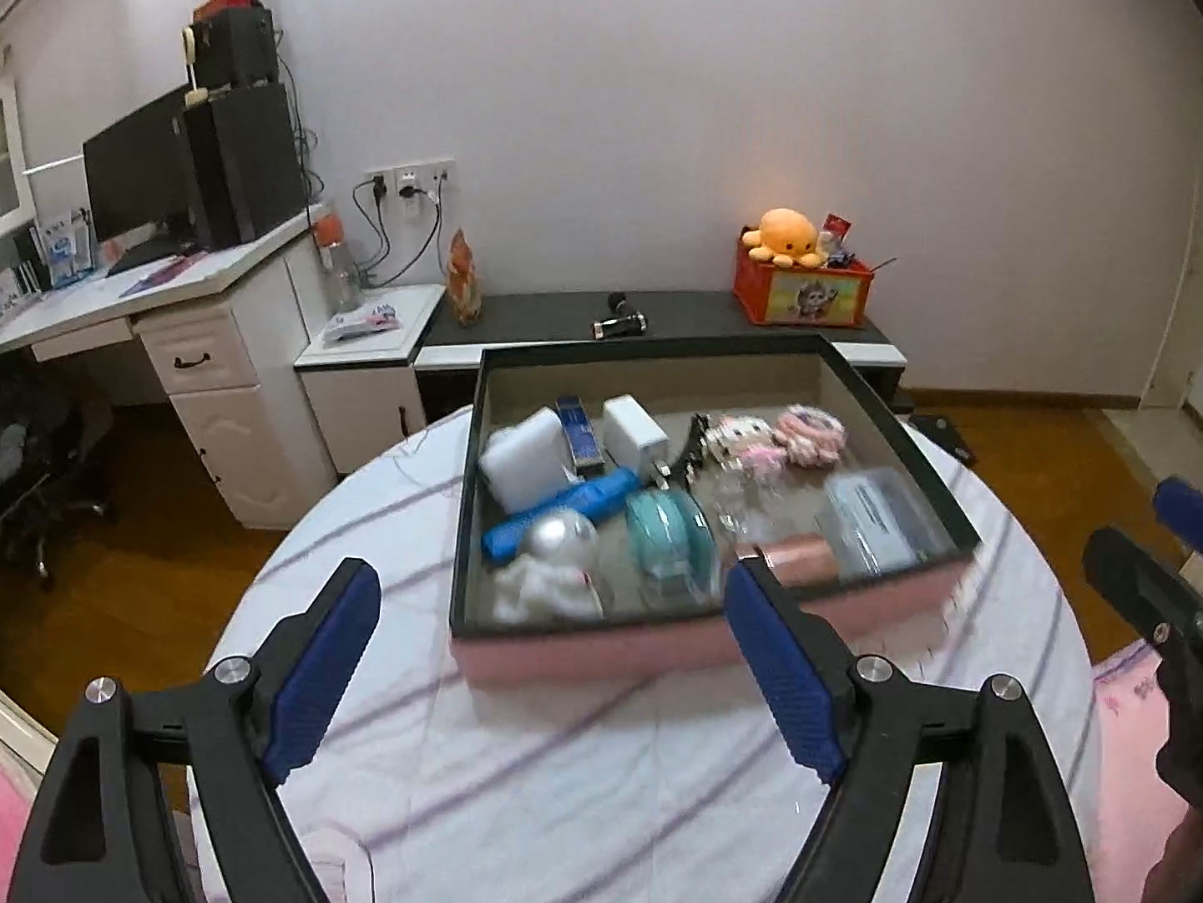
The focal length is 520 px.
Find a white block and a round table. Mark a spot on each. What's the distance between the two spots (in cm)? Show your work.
White block: at (523, 454), depth ≈ 30.3 cm
Round table: at (560, 793), depth ≈ 18.4 cm
Gap in the image plane ≈ 14.6 cm
Depth gap = 30.3 - 18.4 = 11.9 cm
Total distance = √(gap in the image plane² + depth gap²) = √(14.6² + 11.9²) = 18.8 cm
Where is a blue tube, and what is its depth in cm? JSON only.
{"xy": [599, 496], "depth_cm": 30.8}
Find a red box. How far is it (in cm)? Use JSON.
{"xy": [801, 291], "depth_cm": 110.9}
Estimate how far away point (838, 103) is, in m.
0.990
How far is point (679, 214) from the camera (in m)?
1.230
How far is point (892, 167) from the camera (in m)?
1.069
